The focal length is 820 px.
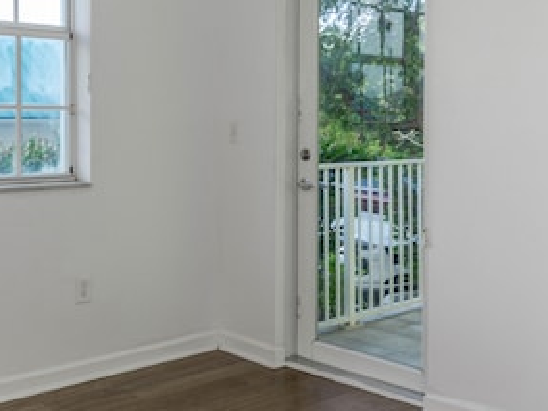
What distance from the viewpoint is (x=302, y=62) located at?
4.21 m

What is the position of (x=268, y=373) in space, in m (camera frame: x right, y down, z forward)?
(-0.03, 0.84, 4.12)

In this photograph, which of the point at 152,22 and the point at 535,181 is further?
the point at 152,22

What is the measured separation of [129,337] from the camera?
13.4 ft

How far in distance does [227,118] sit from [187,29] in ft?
1.69

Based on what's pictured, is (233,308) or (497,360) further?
(233,308)

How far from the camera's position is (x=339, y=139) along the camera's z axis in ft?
13.8

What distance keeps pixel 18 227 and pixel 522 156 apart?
7.00 ft

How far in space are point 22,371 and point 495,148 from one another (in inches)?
88.5

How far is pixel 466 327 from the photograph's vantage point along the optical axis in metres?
3.49

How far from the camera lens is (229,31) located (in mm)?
4380

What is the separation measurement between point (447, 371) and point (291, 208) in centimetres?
118

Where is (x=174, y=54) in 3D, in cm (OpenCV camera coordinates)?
(-52, -78, 419)

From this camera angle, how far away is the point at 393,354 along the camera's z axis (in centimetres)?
413

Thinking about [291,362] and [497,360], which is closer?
[497,360]

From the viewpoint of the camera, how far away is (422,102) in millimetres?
3779

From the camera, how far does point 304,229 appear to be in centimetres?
429

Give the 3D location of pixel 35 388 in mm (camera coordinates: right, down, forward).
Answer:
(-1088, 840, 3667)

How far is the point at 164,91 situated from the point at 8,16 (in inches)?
35.5

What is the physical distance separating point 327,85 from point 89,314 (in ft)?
5.39

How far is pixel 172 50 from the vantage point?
417cm
